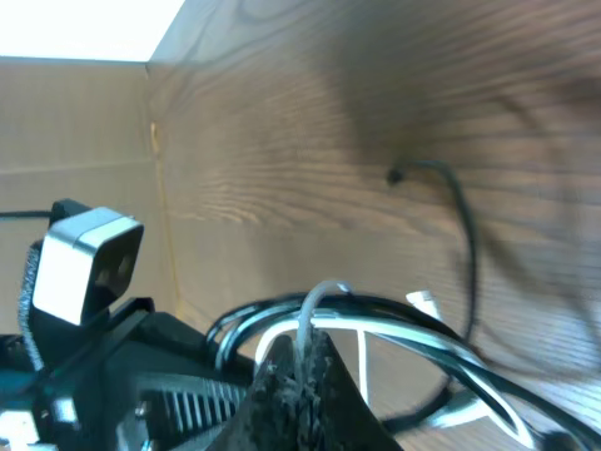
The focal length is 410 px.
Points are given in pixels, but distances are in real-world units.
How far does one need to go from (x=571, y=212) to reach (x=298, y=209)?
26.2 cm

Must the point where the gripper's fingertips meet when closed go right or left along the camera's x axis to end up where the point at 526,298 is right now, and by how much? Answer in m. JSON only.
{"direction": "right", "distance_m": 0.127}

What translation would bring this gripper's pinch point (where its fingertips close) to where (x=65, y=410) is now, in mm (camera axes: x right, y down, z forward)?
(-94, 42, 69)

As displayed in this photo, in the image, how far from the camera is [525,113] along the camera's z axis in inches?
8.27

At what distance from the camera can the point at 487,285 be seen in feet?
0.803

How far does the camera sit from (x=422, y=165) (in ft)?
0.895

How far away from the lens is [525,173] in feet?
0.705

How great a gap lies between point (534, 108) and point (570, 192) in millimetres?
45

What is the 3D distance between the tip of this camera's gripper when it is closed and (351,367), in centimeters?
30.5

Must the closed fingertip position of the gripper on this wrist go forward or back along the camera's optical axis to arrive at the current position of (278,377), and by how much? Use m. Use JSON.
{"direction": "back", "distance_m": 0.025}

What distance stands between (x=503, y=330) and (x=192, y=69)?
1.909 feet

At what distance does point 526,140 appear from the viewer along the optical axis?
212 mm

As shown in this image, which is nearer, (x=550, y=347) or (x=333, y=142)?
(x=550, y=347)

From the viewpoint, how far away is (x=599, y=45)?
0.585ft

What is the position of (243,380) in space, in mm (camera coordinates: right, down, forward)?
(-27, 74, 193)

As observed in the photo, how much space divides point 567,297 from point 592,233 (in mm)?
36

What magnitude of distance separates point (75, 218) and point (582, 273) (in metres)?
0.242

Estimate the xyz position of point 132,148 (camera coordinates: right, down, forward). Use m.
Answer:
(-0.379, -0.173, 0.901)

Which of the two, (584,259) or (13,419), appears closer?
(13,419)

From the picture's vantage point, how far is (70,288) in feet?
0.567

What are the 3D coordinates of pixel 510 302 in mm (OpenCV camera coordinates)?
(120, 44, 234)

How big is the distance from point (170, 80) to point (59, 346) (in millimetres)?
664

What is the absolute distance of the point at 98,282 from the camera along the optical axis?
0.590ft

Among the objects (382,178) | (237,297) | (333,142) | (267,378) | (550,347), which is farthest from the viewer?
(237,297)

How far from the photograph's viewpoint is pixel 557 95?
19.5 centimetres

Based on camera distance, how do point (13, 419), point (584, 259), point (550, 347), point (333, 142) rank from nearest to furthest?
1. point (13, 419)
2. point (584, 259)
3. point (550, 347)
4. point (333, 142)

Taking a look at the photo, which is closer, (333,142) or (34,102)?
(333,142)
